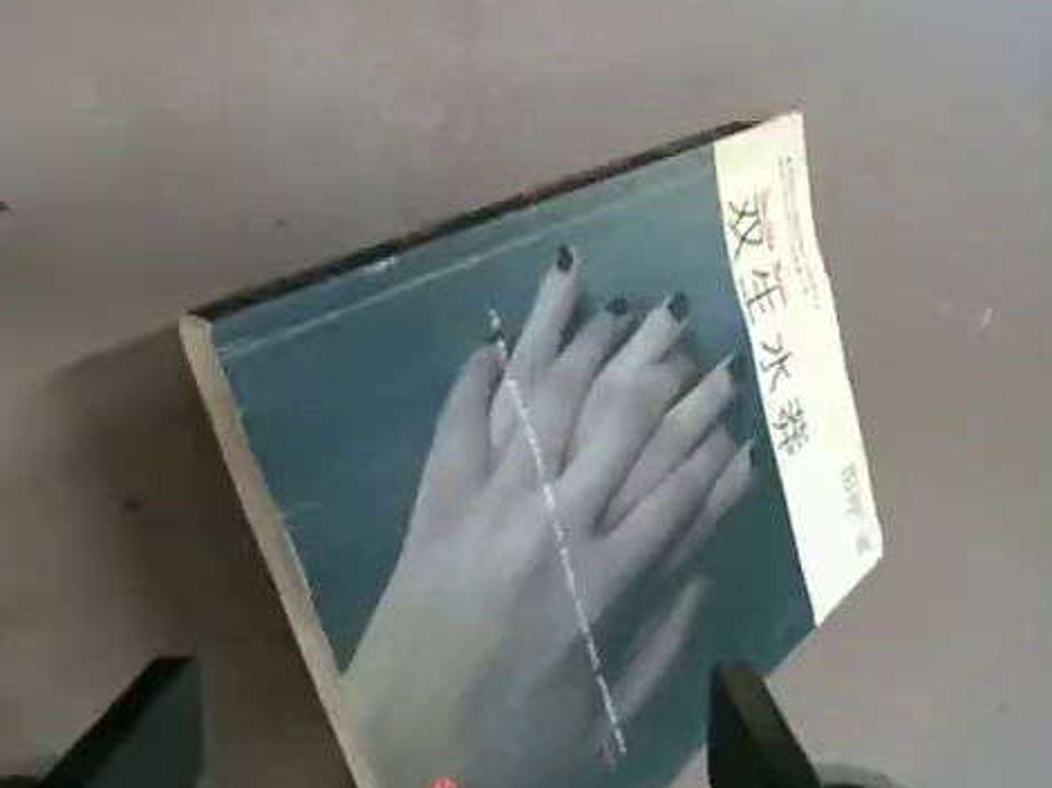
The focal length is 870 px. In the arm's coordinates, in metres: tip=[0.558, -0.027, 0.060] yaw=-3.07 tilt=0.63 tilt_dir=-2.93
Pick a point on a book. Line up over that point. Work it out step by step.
Book: pixel (538, 437)
Spot straight below the gripper: (385, 632)
Offset right in the picture: about 0.045 m
Offset up in the picture: about 0.038 m
Picture right, in the arm's axes = (cos(yaw), sin(yaw)) = (cos(-3.07), sin(-3.07)) = (-0.997, -0.072)
Picture up, in the arm's axes = (-sin(yaw), cos(yaw)) = (0.072, -0.997)
Move = offset right * picture right + offset up * picture up = 0.045 * (-0.997, -0.072) + 0.038 * (0.072, -0.997) = (-0.042, -0.041) m
Target = tip + move = (0.558, -0.027) + (-0.042, -0.041) = (0.516, -0.068) m
Distance to move = sqrt((-0.042)^2 + (-0.041)^2) = 0.059 m
Lined up before moving (within 0.02 m)? 0.059 >= 0.02, so no
